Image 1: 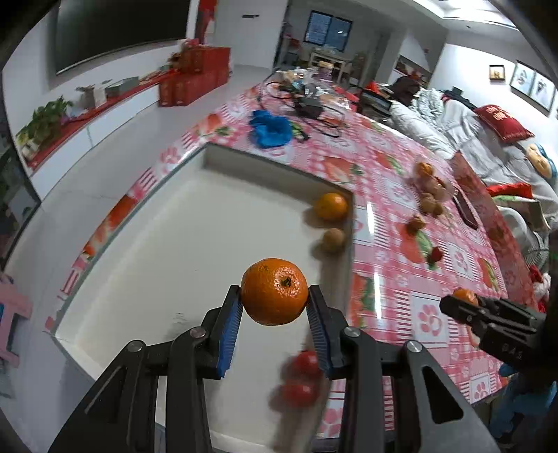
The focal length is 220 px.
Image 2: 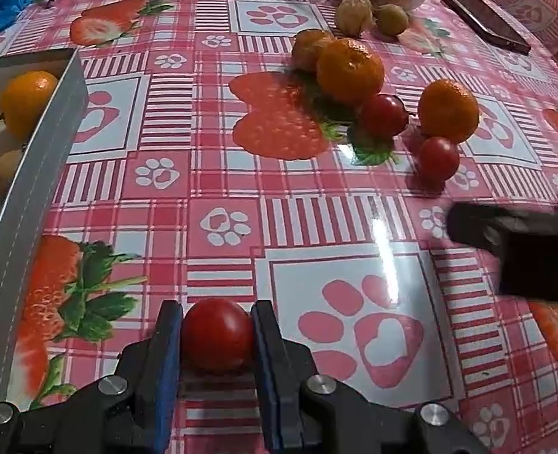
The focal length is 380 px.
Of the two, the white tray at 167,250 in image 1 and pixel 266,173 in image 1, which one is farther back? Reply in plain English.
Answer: Pixel 266,173 in image 1 is the farther one.
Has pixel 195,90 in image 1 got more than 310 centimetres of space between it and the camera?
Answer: Nope.
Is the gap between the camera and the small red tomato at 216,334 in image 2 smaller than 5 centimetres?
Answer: Nope.
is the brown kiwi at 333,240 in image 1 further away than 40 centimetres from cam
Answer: Nope.
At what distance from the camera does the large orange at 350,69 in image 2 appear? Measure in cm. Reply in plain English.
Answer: It's roughly 18.1 centimetres from the lens.
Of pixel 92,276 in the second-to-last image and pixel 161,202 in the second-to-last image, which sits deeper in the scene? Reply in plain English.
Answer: Pixel 161,202 in the second-to-last image sits farther back.
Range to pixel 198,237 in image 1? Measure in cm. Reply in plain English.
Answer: 20.8 centimetres from the camera.
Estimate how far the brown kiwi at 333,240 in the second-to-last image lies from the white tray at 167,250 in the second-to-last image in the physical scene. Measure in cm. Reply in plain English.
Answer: Approximately 16.6 centimetres.
